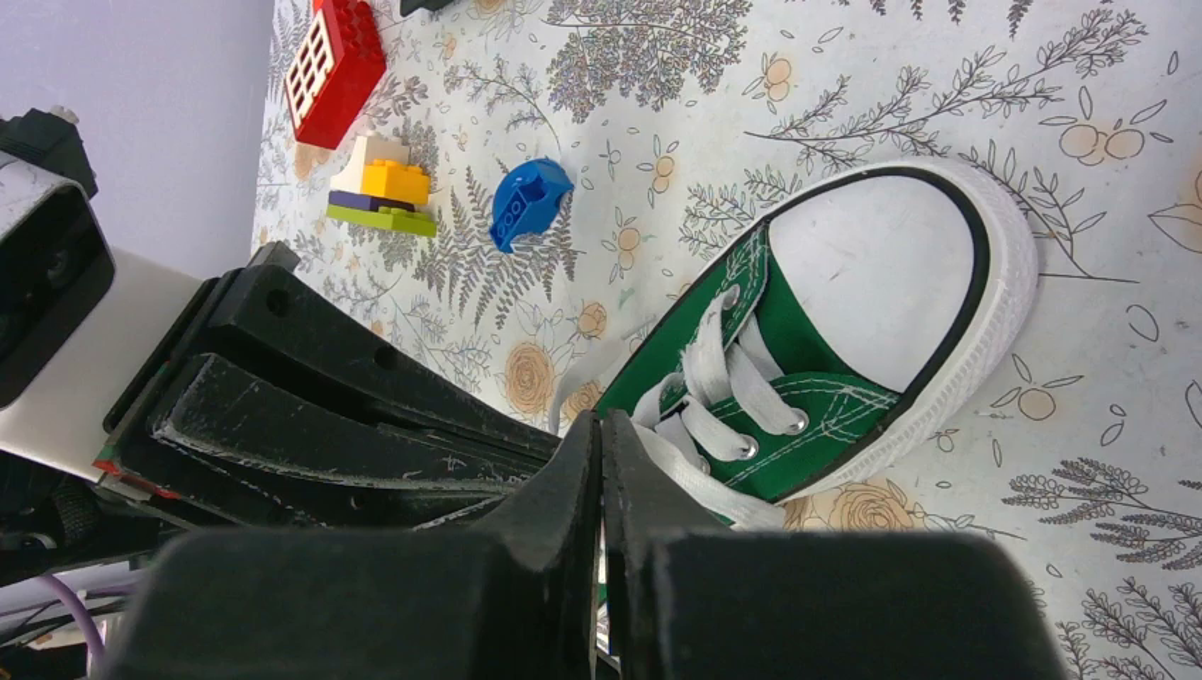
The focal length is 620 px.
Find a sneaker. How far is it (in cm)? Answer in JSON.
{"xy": [837, 333], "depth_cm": 17.8}
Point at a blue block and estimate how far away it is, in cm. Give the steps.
Location: (532, 190)
Edges: (499, 248), (550, 161)
Span in the image = √((550 - 499)² + (248 - 161)²) = 101 px
True span ≈ 5.2 cm
Distance = focal length × true span / span in the image = 620 × 5.2 / 101 = 31.9 cm
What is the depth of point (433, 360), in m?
0.402
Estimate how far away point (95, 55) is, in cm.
58.7
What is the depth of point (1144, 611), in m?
0.165
